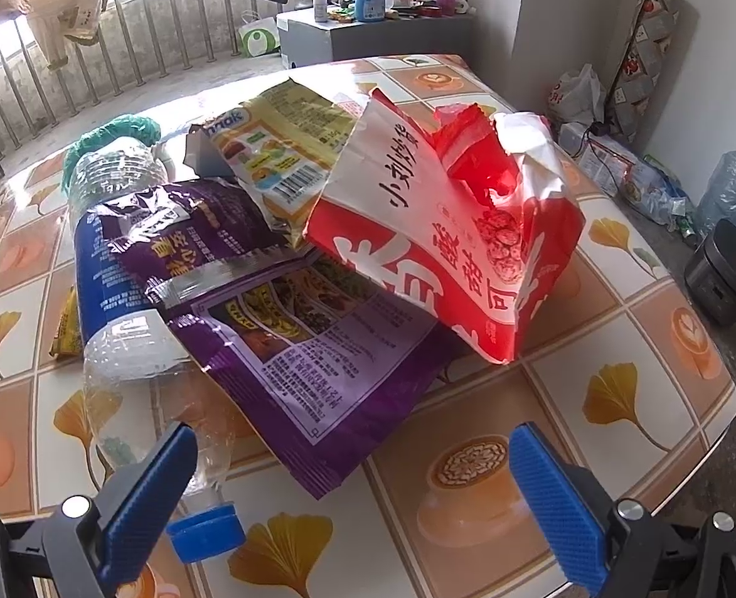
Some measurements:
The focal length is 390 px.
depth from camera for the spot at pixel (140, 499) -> approximately 0.068 m
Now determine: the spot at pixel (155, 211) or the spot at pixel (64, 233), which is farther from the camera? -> the spot at pixel (64, 233)
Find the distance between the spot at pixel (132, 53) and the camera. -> approximately 1.546 m
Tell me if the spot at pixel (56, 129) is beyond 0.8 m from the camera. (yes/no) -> yes
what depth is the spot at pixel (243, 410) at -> approximately 0.130 m
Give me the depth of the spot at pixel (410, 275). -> approximately 0.169 m
